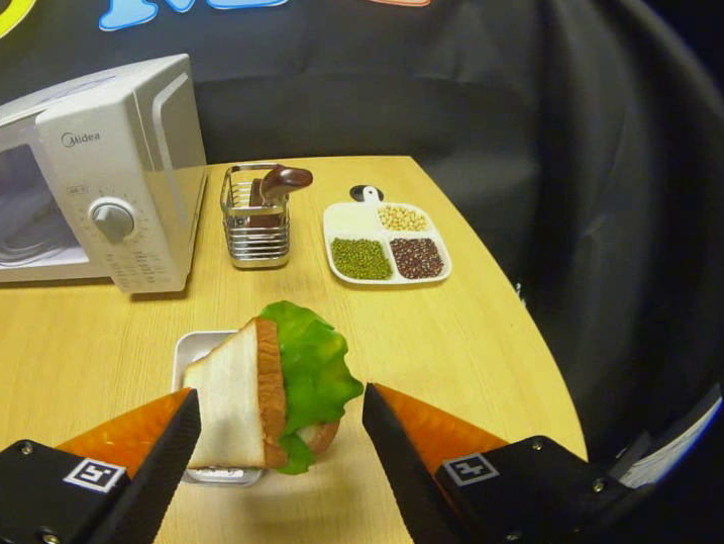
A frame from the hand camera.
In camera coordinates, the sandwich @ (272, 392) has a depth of 153 millimeters.
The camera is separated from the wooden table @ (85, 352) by 237 millimeters.
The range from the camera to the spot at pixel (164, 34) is 307 millimeters.
